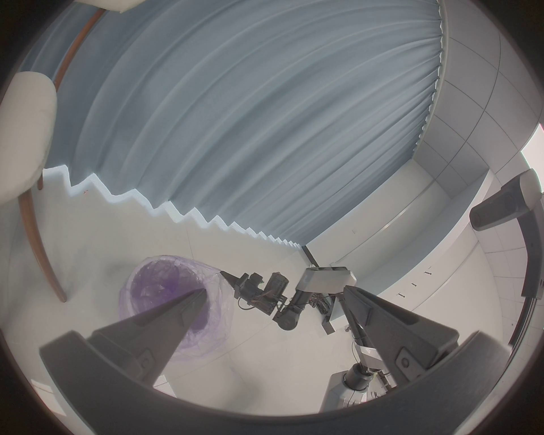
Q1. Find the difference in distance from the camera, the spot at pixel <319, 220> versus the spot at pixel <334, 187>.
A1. 1.9 feet.

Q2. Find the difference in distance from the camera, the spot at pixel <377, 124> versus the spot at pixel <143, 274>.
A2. 2.0 feet.

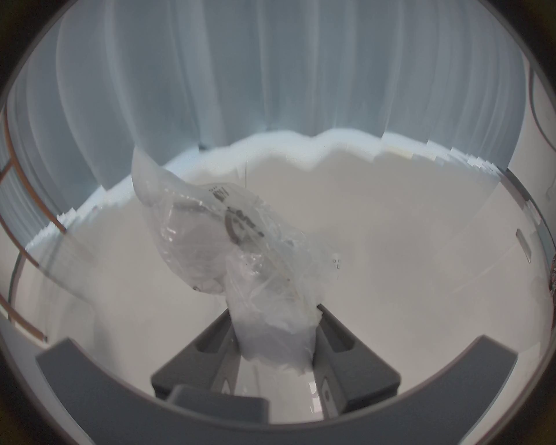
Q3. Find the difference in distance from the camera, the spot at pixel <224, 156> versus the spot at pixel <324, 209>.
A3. 0.3 feet.

